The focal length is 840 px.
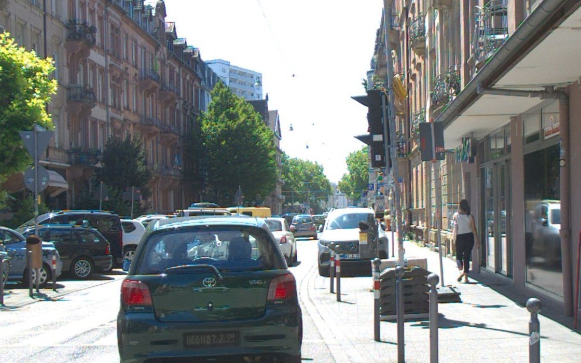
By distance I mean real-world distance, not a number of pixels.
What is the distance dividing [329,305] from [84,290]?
8.39 meters

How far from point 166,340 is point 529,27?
438 cm

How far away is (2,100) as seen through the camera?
103 feet

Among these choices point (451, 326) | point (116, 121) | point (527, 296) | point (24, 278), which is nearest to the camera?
point (451, 326)

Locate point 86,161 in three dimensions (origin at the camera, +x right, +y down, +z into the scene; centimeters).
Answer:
(-1297, -120, 5341)

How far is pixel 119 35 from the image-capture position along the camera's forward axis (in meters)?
67.6

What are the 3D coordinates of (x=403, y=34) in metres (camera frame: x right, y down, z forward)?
(4.40, -5.45, 32.91)

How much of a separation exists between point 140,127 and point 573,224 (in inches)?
2412

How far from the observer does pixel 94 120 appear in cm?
5868

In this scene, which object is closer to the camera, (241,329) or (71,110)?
(241,329)

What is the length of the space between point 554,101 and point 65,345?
6.92 meters

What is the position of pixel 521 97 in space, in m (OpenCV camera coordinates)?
(3.18, -1.10, 11.60)

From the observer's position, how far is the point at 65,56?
171 ft

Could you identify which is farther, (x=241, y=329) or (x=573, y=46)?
(x=573, y=46)

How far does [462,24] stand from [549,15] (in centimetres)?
1177

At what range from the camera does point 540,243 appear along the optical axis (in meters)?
11.5

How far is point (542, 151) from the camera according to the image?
453 inches

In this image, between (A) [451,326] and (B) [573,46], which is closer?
(B) [573,46]

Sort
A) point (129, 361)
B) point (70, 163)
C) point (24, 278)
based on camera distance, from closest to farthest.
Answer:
1. point (129, 361)
2. point (24, 278)
3. point (70, 163)

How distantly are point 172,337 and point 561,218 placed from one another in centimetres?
597

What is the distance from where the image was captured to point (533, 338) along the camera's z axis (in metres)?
9.14

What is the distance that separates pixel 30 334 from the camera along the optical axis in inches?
464

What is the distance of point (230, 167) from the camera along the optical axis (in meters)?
79.4
